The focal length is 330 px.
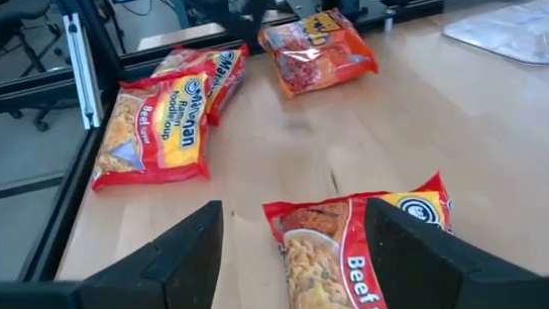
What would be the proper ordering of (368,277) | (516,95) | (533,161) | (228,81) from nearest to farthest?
(368,277), (533,161), (516,95), (228,81)

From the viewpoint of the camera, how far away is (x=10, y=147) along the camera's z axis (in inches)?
73.62

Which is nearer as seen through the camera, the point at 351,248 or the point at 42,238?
the point at 351,248

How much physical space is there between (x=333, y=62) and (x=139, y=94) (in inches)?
8.54

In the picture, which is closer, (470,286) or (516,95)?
(470,286)

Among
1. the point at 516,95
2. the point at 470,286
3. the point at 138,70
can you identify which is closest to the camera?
the point at 470,286

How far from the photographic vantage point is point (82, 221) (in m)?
0.277

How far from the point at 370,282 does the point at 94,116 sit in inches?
14.56

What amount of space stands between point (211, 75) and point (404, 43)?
10.25 inches

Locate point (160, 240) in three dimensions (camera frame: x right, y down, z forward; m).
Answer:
(-0.026, 0.020, 0.074)

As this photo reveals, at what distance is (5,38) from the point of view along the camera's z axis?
263.0 cm

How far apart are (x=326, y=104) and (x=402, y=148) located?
10.1 cm

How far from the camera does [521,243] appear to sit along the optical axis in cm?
20.9

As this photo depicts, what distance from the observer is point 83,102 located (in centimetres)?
39.4

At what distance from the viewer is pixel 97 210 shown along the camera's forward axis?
0.285m

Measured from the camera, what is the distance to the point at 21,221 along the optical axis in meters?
1.381

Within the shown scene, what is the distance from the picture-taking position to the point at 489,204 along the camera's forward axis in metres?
0.235

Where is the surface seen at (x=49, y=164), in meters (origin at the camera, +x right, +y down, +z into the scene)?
(-1.198, 0.051, 1.684)

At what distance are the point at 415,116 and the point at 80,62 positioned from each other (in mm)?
394

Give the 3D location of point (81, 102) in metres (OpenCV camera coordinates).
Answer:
(-0.239, -0.064, 0.394)

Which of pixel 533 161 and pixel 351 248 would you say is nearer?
pixel 351 248

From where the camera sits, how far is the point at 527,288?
0.165 ft
